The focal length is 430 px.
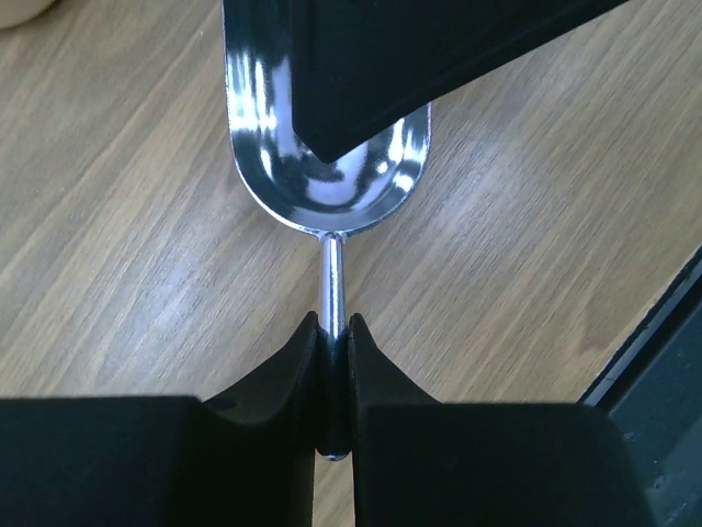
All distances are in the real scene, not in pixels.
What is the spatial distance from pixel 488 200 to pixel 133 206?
0.147 m

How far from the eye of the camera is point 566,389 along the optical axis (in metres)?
0.199

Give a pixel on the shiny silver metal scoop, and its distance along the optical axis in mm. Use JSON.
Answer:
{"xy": [330, 191], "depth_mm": 122}

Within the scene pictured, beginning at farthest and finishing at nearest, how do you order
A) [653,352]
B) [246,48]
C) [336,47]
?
[653,352] → [246,48] → [336,47]

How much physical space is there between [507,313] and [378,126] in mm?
131

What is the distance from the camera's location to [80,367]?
0.176 m

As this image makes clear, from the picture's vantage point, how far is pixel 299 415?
85 millimetres

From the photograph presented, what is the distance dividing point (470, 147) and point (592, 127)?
0.056 meters

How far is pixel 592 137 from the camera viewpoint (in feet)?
0.609

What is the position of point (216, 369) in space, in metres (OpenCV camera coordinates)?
(-0.058, 0.043, 0.182)

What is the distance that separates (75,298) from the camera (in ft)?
0.568

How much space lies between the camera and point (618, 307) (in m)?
0.197

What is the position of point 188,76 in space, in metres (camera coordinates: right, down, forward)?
(-0.065, -0.075, 0.167)

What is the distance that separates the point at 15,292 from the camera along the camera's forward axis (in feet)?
0.560

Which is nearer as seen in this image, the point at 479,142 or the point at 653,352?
the point at 479,142

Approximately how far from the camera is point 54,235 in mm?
169

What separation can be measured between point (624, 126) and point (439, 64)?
154 mm

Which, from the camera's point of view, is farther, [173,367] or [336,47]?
[173,367]
